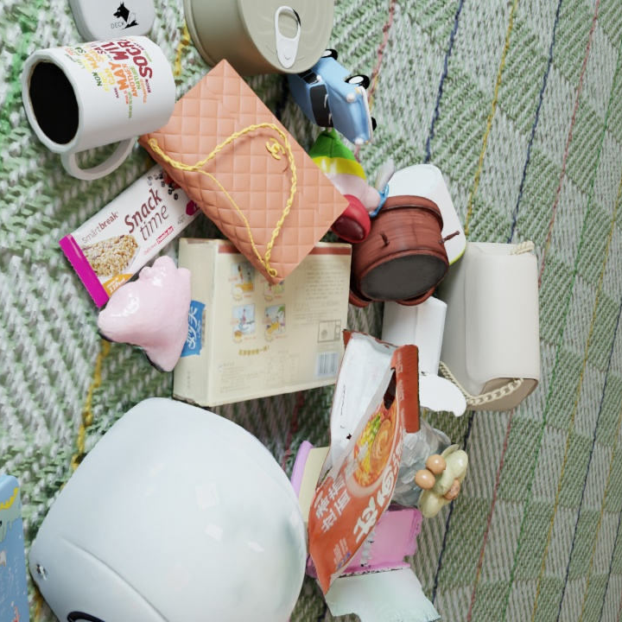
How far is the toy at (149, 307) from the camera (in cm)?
68.6
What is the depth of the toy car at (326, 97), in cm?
77.2
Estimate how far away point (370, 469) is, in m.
0.75
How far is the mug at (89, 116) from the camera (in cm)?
61.3
